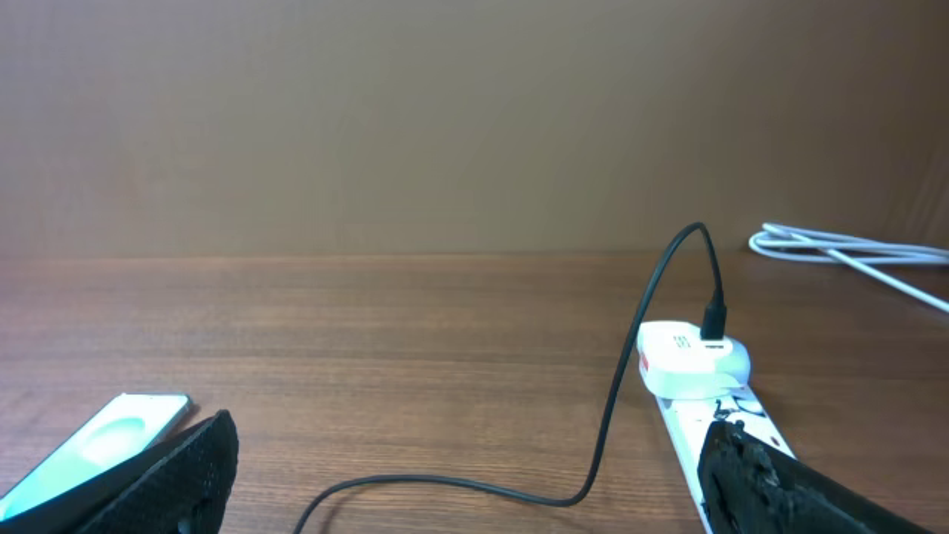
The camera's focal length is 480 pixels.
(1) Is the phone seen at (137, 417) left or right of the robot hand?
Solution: Pretty sure it's left.
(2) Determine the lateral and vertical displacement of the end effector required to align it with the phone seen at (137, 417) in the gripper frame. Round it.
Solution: The gripper should go 26 cm left and 19 cm down.
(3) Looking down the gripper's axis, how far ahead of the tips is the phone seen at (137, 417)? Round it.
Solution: 21 cm or so.
